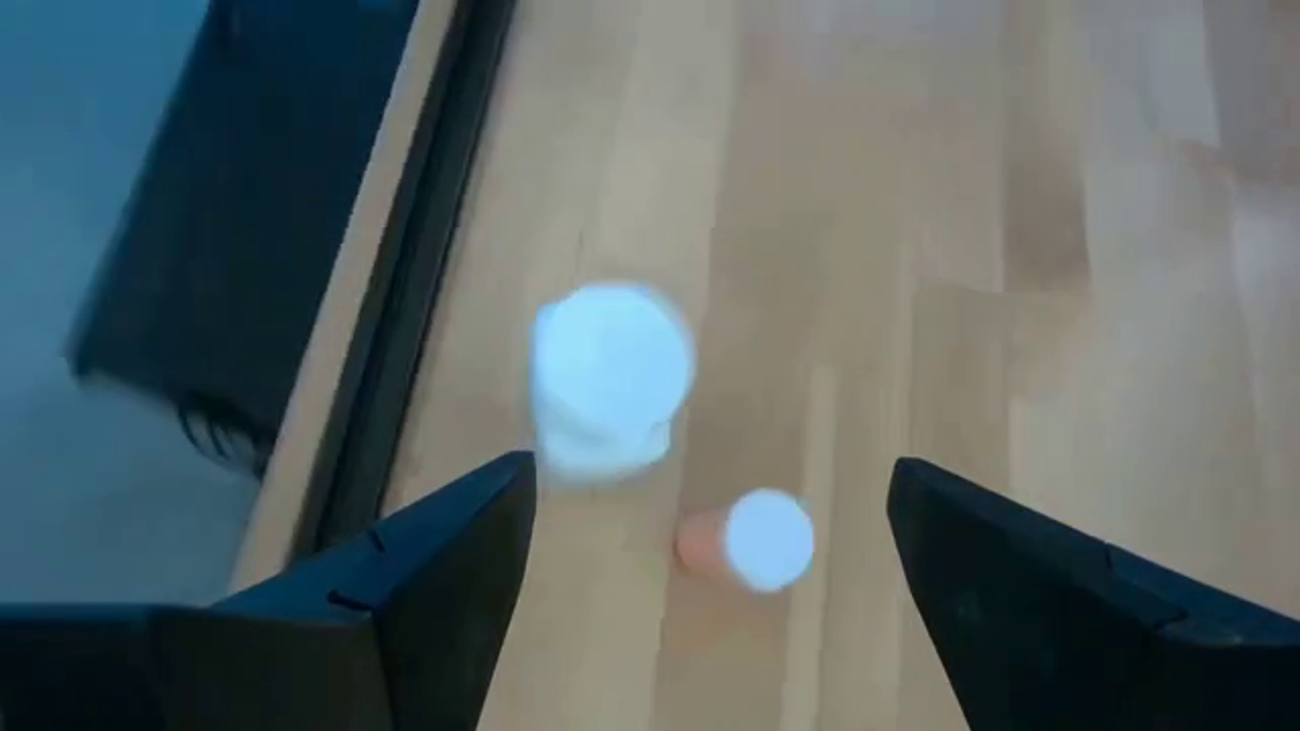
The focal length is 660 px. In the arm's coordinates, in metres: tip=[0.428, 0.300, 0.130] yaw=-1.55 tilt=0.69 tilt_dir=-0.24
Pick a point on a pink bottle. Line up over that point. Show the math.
Pink bottle: at (742, 539)
Spot straight below the gripper: (610, 540)
Error right in the image ≈ 0.028 m
Error up in the image ≈ -0.004 m
Image right, in the arm's axes = (cos(yaw), sin(yaw)) = (cos(-1.55), sin(-1.55)) = (0.021, -1.000)
Image up, in the arm's axes = (-sin(yaw), cos(yaw)) = (1.000, 0.021)
Move = error right * image right + error up * image up = 0.028 * (0.021, -1.000) + (-0.004) * (1.000, 0.021) = (-0.003, -0.028) m
Goal = tip + move = (0.428, 0.300) + (-0.003, -0.028) = (0.425, 0.272) m
Distance to move = sqrt((-0.003)^2 + (-0.028)^2) = 0.028 m
Already lined up (within 0.02 m)? 0.028 >= 0.02, so no
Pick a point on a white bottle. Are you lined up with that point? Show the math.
White bottle: at (608, 376)
Spot straight below the gripper: (610, 540)
Error right in the image ≈ -0.012 m
Error up in the image ≈ 0.033 m
Image right, in the arm's axes = (cos(yaw), sin(yaw)) = (cos(-1.55), sin(-1.55)) = (0.021, -1.000)
Image up, in the arm's axes = (-sin(yaw), cos(yaw)) = (1.000, 0.021)
Move = error right * image right + error up * image up = -0.012 * (0.021, -1.000) + 0.033 * (1.000, 0.021) = (0.033, 0.013) m
Goal = tip + move = (0.428, 0.300) + (0.033, 0.013) = (0.461, 0.313) m
Distance to move = sqrt(0.033^2 + 0.013^2) = 0.035 m
Lined up (within 0.02 m)? 0.035 >= 0.02, so no
